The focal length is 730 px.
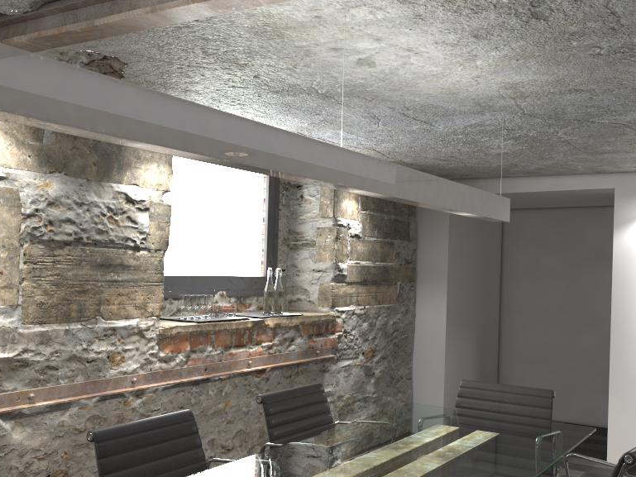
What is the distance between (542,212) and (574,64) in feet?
14.9

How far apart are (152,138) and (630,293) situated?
4.63 metres

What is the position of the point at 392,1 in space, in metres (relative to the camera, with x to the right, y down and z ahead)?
(0.21, -0.68, 2.11)

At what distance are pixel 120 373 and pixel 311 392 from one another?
90 centimetres

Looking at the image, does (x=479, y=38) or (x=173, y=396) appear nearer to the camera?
(x=479, y=38)

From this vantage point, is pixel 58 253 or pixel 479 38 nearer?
pixel 479 38

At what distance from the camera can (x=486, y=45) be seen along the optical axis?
2.49 m

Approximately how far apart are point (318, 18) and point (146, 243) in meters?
1.69

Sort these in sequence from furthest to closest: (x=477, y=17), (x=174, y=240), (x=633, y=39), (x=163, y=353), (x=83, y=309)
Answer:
(x=174, y=240) > (x=163, y=353) > (x=83, y=309) > (x=633, y=39) > (x=477, y=17)

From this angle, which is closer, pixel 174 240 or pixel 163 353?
pixel 163 353

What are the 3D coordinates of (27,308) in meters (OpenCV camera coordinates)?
(-1.20, 0.29, 3.02)

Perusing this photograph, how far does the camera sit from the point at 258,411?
4345mm

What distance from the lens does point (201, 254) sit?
14.8 ft

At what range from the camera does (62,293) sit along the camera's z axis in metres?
3.16

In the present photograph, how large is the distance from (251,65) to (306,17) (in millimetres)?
602

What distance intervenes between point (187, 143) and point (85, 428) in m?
2.10

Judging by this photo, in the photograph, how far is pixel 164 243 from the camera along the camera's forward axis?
12.0 ft

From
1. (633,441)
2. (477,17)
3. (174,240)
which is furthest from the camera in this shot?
(633,441)

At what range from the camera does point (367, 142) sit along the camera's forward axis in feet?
14.6

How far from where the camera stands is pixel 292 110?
3614 mm

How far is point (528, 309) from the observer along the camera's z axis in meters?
7.05

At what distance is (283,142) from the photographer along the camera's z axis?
6.27ft

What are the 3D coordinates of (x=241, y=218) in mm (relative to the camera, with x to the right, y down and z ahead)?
(-505, -129, 4831)
